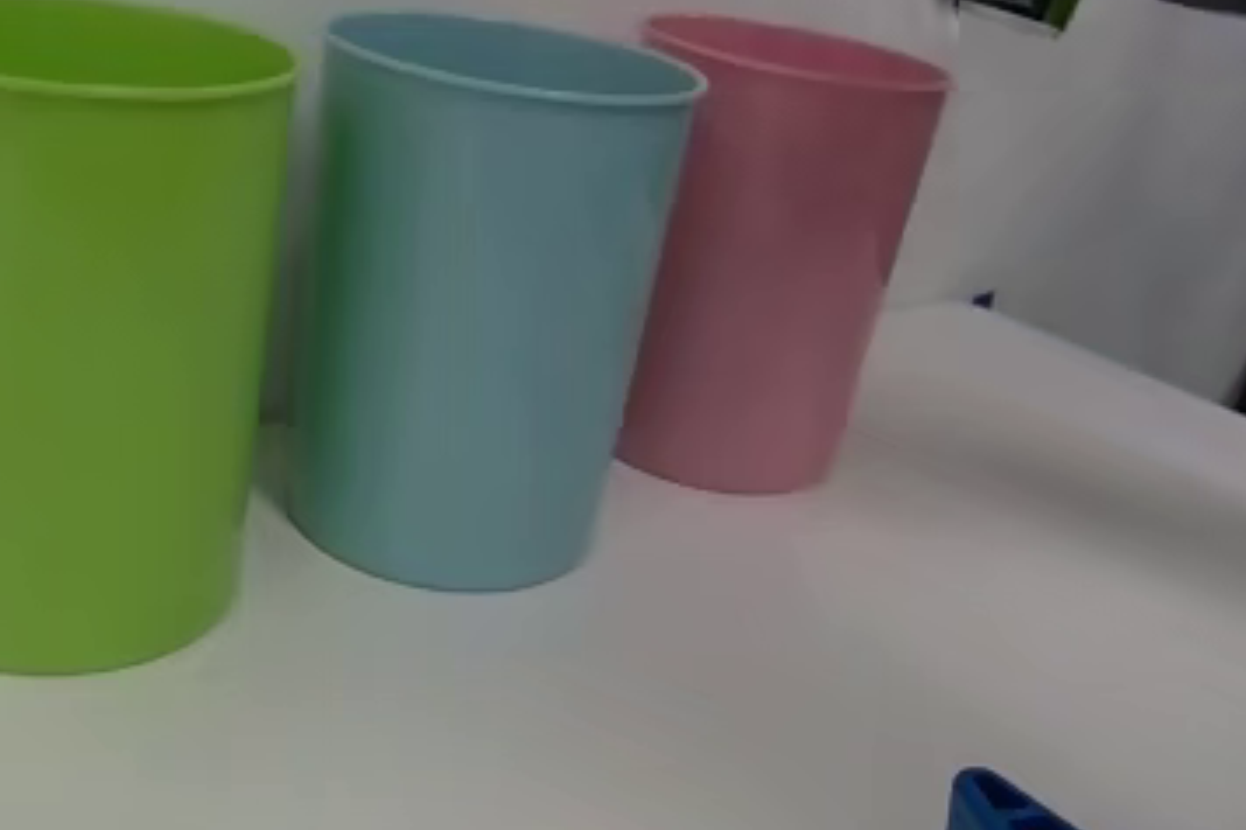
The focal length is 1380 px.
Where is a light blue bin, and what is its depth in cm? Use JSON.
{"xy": [481, 260], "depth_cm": 51.5}
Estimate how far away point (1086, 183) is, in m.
1.101
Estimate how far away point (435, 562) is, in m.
0.574
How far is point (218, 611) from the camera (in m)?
0.537
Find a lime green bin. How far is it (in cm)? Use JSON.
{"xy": [61, 281], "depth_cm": 42.8}
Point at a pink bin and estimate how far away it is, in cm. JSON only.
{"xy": [796, 197], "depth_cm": 62.6}
